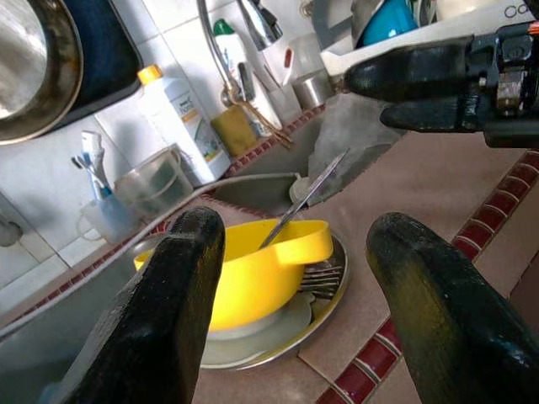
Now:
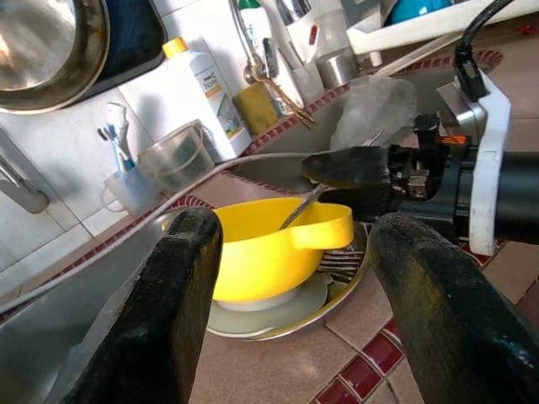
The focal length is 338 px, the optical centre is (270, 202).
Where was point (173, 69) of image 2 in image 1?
[149, 95]
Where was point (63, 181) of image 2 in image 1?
[37, 211]
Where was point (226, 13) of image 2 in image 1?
[201, 40]
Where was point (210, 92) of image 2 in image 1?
[187, 116]
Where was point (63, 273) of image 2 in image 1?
[37, 308]
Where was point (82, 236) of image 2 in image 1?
[58, 267]
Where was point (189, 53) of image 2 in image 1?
[165, 79]
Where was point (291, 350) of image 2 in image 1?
[265, 384]
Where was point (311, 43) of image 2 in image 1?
[286, 66]
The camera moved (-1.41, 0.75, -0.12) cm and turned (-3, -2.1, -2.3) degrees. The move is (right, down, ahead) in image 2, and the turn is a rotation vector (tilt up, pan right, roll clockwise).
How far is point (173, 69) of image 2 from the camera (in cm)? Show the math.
In image 1: (149, 95)
Lens distortion: small
With the camera's turn undone = (149, 95) rotated by (3, 2.1, 2.3) degrees = (165, 72)
Disparity in x = 165 - 173 = -8 px, too small to triangulate
Depth by eye: about 58.6 cm
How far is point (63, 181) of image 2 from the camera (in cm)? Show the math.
In image 1: (37, 211)
Lens distortion: small
With the camera's turn undone = (37, 211) rotated by (3, 2.1, 2.3) degrees = (55, 184)
Disparity in x = 55 - 63 = -8 px, too small to triangulate
Depth by eye: about 59.4 cm
